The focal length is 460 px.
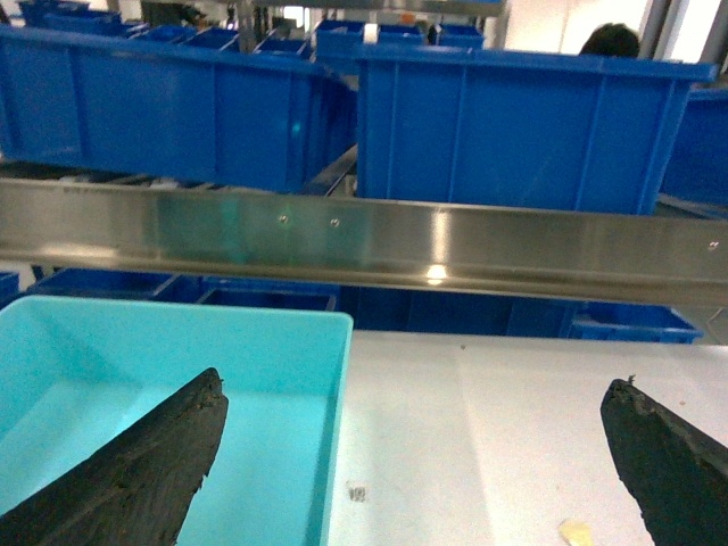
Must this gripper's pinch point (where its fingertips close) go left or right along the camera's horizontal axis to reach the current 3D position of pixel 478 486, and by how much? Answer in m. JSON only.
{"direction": "right", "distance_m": 0.082}

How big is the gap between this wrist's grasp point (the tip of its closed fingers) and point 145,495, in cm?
5.5

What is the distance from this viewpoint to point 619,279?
498 mm

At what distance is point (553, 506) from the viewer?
37.8 centimetres

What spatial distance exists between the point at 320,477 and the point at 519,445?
0.189 m

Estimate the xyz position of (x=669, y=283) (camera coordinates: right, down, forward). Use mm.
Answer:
(324, 2, 495)

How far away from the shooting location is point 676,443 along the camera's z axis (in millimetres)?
79

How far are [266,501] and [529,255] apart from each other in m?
0.352

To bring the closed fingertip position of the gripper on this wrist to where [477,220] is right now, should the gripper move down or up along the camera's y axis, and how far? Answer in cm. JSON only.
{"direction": "up", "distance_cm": 8.8}

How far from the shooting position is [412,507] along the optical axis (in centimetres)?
36.9

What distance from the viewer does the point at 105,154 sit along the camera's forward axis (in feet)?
2.120

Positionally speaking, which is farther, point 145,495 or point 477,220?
point 477,220

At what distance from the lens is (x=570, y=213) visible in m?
0.469

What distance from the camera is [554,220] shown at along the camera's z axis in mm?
472

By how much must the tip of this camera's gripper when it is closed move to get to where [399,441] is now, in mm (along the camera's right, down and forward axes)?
(17, 126, 324)

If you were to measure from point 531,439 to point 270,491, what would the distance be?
0.809 feet

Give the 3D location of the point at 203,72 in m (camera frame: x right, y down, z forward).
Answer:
(-0.216, -0.269, 0.583)

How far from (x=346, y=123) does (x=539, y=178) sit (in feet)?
1.333

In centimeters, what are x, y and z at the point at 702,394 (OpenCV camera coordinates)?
(37.8, 12.8, 52.0)

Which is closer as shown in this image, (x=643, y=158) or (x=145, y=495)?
(x=145, y=495)

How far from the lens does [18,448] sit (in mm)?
395

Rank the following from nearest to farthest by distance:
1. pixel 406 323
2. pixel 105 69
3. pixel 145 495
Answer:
pixel 145 495, pixel 105 69, pixel 406 323

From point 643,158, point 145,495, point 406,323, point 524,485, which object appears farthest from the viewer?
point 406,323

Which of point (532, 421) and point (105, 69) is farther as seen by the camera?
point (105, 69)

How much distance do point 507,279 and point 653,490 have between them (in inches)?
17.41

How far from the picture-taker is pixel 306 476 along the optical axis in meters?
0.391

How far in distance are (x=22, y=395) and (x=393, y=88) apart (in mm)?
459
